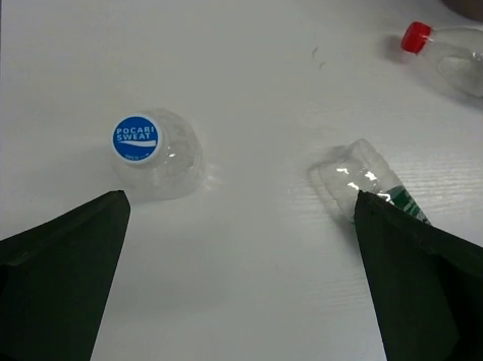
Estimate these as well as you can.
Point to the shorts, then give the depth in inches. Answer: I can't see the shorts here.
